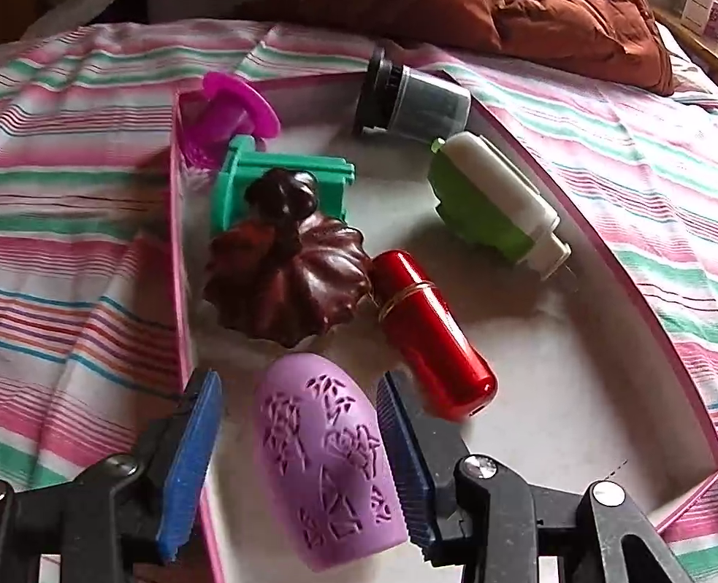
Q1. camera to point (x=559, y=171) distance pls
[A] 11 inches
[B] 21 inches
A1. A

Q2. Which is further off, point (x=508, y=122) or point (x=195, y=435)?
[A] point (x=195, y=435)
[B] point (x=508, y=122)
A2. B

Q3. I want to know how far point (x=431, y=53) is from the camera.
[A] 14 inches
[B] 8 inches
A3. A

Q4. Report the point-to-point distance between point (x=508, y=122) and point (x=123, y=426).
[A] 12 inches
[B] 7 inches
A4. A

Q5. How far is point (x=288, y=441) to point (x=431, y=53)?
[A] 24 inches
[B] 14 inches
A5. B

Q6. How much distance lies between point (x=559, y=171) and point (x=195, y=435), point to point?
[A] 6 inches
[B] 2 inches
[C] 3 inches
[D] 11 inches
A6. D

